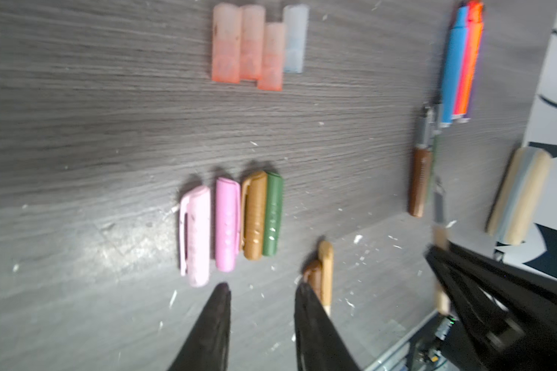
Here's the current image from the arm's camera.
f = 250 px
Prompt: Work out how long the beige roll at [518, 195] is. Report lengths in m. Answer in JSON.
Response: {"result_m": 0.178}

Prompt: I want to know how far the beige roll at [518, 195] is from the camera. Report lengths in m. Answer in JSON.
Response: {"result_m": 0.461}

